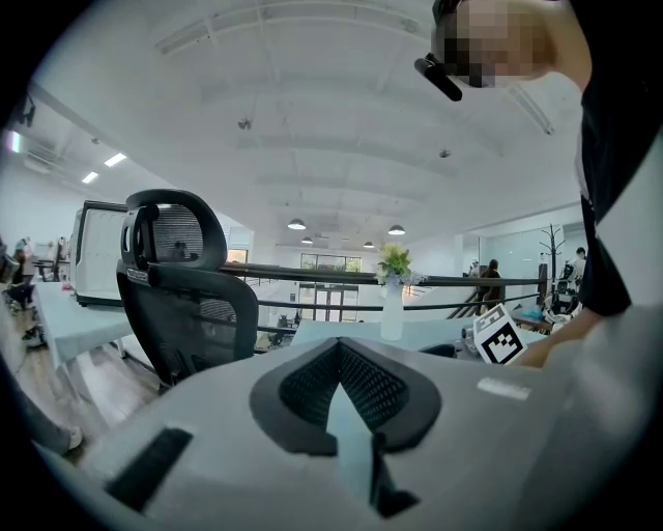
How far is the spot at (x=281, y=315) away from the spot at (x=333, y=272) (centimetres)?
641.9 centimetres
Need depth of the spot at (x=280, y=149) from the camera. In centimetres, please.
305.5 centimetres
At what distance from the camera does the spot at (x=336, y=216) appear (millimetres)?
5700 millimetres
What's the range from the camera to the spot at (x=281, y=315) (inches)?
256.1 inches
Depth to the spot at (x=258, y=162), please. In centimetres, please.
337.7 centimetres
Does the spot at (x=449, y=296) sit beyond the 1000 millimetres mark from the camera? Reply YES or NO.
YES
